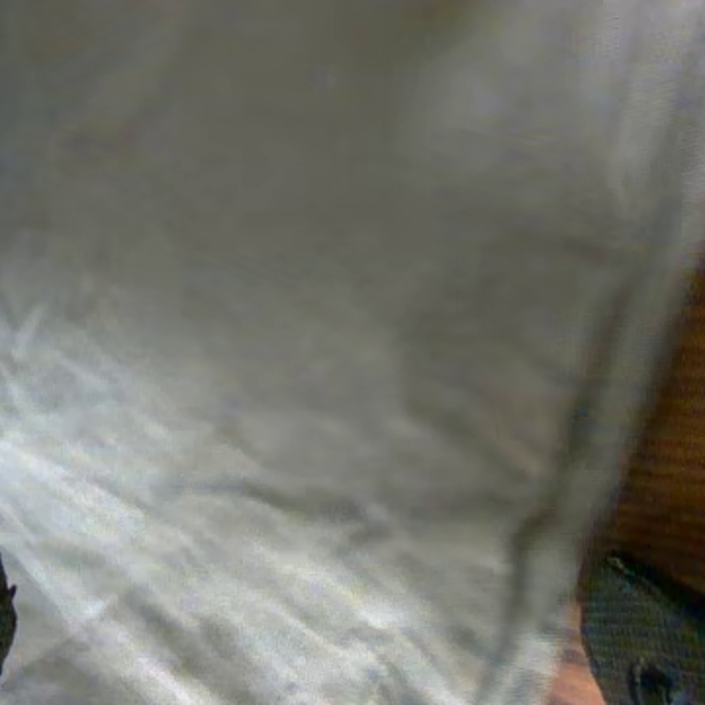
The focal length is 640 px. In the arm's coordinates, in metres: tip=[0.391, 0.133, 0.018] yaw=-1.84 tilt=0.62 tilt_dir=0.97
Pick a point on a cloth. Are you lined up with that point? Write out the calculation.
Cloth: at (241, 257)
Going straight down, the gripper lands at: (389, 505)
Error right in the picture ≈ -0.035 m
Error up in the picture ≈ 0.044 m
Picture right, in the arm's axes = (cos(yaw), sin(yaw)) = (cos(-1.84), sin(-1.84)) = (-0.266, -0.964)
Picture up, in the arm's axes = (-sin(yaw), cos(yaw)) = (0.964, -0.266)
Move = error right * picture right + error up * picture up = -0.035 * (-0.266, -0.964) + 0.044 * (0.964, -0.266) = (0.052, 0.022) m
Goal = tip + move = (0.391, 0.133) + (0.052, 0.022) = (0.443, 0.155) m
Length of the move = sqrt(0.052^2 + 0.022^2) = 0.056 m
Lined up (within 0.02 m)? 0.056 >= 0.02, so no
